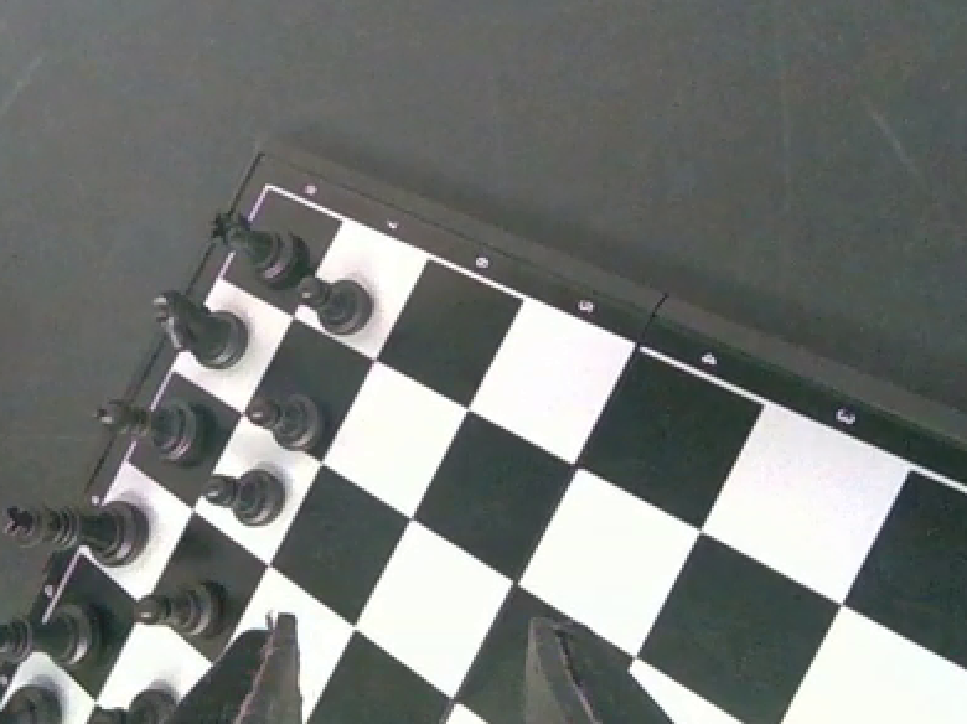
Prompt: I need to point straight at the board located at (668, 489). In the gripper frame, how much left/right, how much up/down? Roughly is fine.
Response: 0.06 m right, 0.06 m down

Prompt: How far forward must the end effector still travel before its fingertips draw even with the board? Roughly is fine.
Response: ~0.11 m

